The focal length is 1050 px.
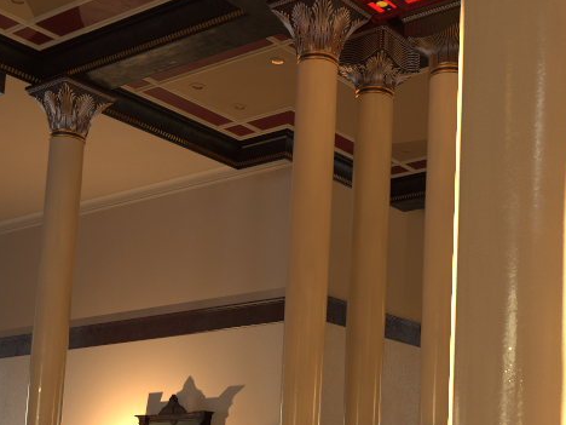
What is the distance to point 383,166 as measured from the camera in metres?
9.76

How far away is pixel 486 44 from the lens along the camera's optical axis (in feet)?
6.77

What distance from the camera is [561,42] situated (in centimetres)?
198

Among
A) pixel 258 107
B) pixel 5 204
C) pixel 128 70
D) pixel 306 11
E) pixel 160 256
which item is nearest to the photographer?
pixel 306 11

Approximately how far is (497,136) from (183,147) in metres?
11.4

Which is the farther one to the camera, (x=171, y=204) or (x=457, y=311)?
(x=171, y=204)

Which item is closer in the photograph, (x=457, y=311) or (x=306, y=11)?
(x=457, y=311)

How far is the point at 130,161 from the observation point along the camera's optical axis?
49.9ft

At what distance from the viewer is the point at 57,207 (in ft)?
37.2

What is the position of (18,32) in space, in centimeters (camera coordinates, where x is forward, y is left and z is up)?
(1137, 261, 174)

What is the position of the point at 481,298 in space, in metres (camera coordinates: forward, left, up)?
(1.91, -0.37, -0.16)

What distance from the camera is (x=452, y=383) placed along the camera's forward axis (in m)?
1.96

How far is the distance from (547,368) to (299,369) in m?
6.84

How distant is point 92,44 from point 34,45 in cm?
69

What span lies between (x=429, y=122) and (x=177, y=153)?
6.01m

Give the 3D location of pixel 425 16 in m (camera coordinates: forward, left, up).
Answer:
(9.54, -1.24, 1.70)

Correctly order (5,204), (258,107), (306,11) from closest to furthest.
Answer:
(306,11) < (258,107) < (5,204)

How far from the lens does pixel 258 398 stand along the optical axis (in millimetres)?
13683

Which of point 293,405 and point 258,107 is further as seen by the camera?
point 258,107

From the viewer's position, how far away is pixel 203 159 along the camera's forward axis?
1493cm

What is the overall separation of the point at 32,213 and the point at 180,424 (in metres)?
5.20

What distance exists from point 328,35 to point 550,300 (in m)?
7.73

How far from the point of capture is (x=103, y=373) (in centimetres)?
1588
